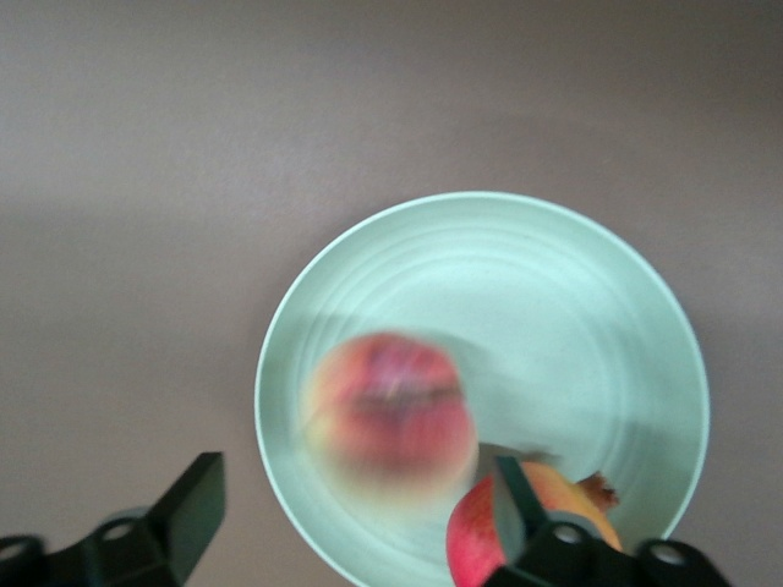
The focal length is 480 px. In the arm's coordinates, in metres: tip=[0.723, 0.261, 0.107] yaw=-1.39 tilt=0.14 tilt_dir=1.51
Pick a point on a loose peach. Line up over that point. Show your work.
Loose peach: at (389, 417)
Where the gripper would land: (391, 400)
Gap right in the image ≈ 0.000 m
Gap up in the image ≈ -0.008 m
Image right, in the arm's axes = (cos(yaw), sin(yaw)) = (cos(-1.39), sin(-1.39)) = (0.180, -0.984)
Image up, in the arm's axes = (-sin(yaw), cos(yaw)) = (0.984, 0.180)
Move = gap right × image right + gap up × image up = 0.000 × (0.180, -0.984) + (-0.008) × (0.984, 0.180) = (-0.008, -0.001) m
Target = tip + move = (0.723, 0.261) + (-0.008, -0.001) = (0.715, 0.260) m
Length of the move = √((-0.008)² + (-0.001)²) = 0.008 m
Lined up before the move (within 0.02 m)? 0.008 < 0.02, so yes
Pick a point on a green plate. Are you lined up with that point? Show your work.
Green plate: at (587, 307)
Where the gripper would land: (391, 400)
Gap right in the image ≈ 0.102 m
Gap up in the image ≈ 0.044 m
Image right, in the arm's axes = (cos(yaw), sin(yaw)) = (cos(-1.39), sin(-1.39)) = (0.180, -0.984)
Image up, in the arm's axes = (-sin(yaw), cos(yaw)) = (0.984, 0.180)
Move = gap right × image right + gap up × image up = 0.102 × (0.180, -0.984) + 0.044 × (0.984, 0.180) = (0.062, -0.092) m
Target = tip + move = (0.723, 0.261) + (0.062, -0.092) = (0.785, 0.169) m
Length of the move = √(0.062² + (-0.092)²) = 0.111 m
Lined up (within 0.02 m)? 0.111 ≥ 0.02, so no
